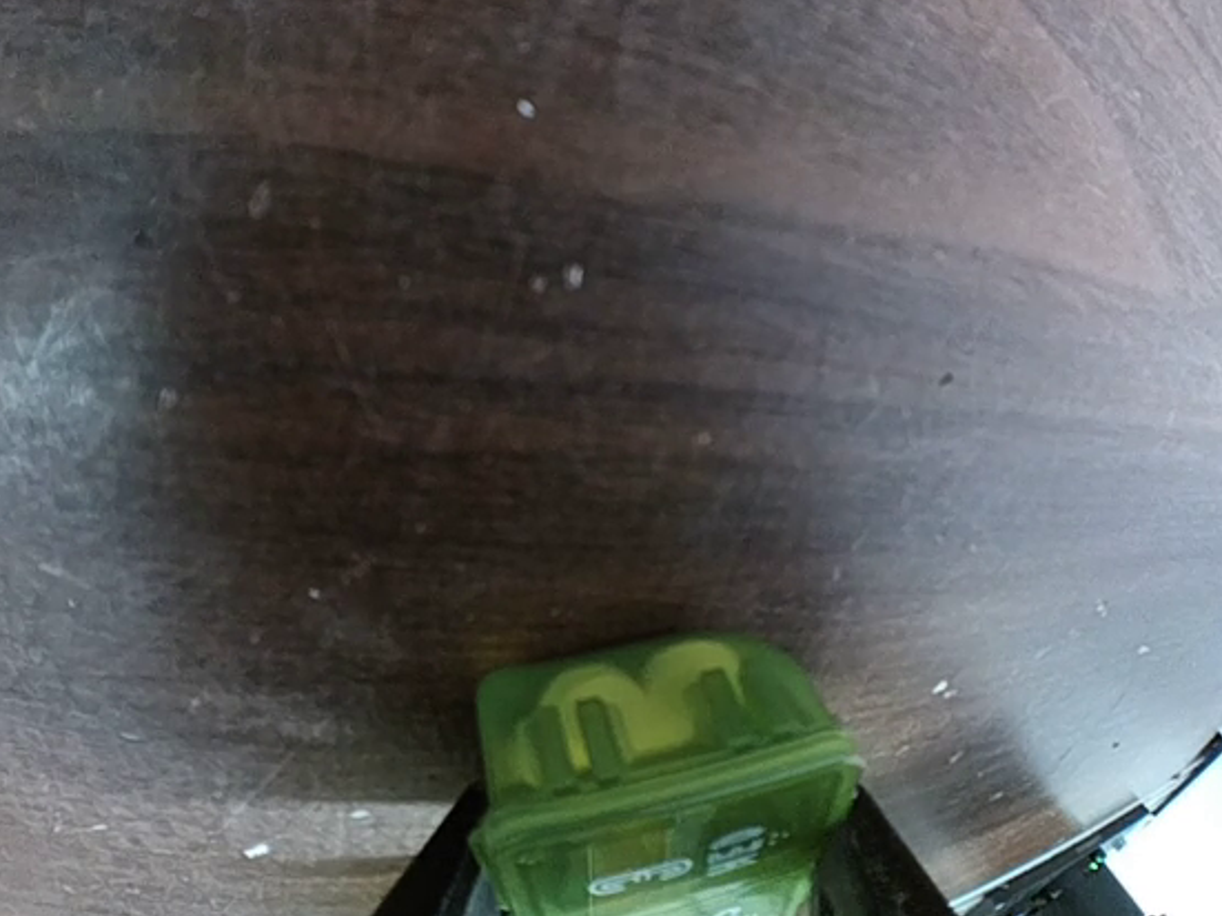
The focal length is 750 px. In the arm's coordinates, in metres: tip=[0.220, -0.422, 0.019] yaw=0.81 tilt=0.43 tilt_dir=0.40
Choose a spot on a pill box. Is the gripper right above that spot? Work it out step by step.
Pill box: at (664, 770)
Where the gripper would land: (664, 824)
Error right in the picture ≈ -0.003 m
Error up in the picture ≈ 0.028 m
Picture right, in the arm's axes = (cos(yaw), sin(yaw)) = (cos(0.81), sin(0.81)) = (0.689, 0.724)
Picture up, in the arm's axes = (-sin(yaw), cos(yaw)) = (-0.724, 0.689)
Move = error right × picture right + error up × picture up = -0.003 × (0.689, 0.724) + 0.028 × (-0.724, 0.689) = (-0.022, 0.017) m
Goal = tip + move = (0.220, -0.422) + (-0.022, 0.017) = (0.198, -0.405) m
Distance to move = √((-0.022)² + 0.017²) = 0.028 m
Lined up (within 0.02 m)? 0.028 ≥ 0.02, so no
